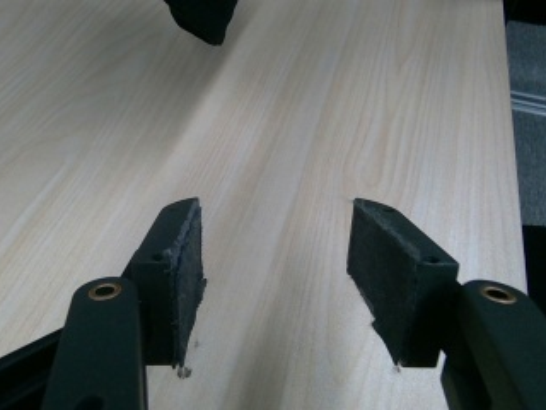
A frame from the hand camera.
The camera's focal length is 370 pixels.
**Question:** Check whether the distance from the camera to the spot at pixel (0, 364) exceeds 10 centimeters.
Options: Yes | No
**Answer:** No

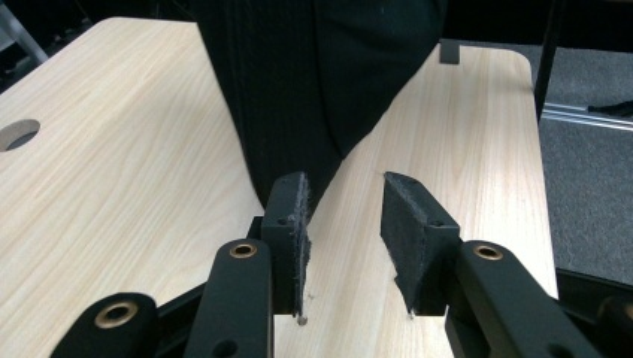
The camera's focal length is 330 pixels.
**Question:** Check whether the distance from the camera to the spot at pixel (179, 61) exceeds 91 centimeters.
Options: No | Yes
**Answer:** No

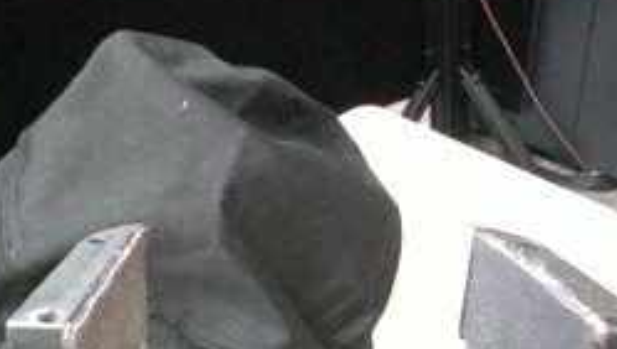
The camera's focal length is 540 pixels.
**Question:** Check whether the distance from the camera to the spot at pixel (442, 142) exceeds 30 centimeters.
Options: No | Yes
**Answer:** Yes

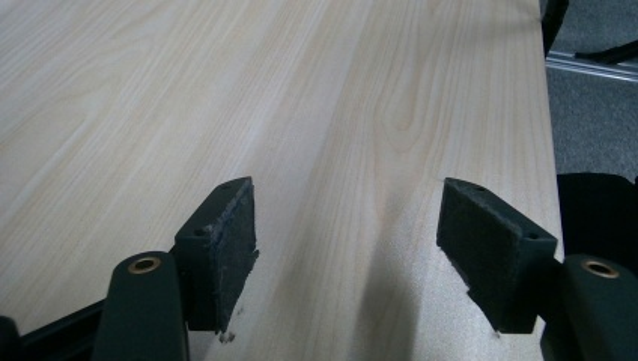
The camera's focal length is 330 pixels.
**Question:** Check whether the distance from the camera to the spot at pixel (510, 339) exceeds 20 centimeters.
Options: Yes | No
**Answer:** No

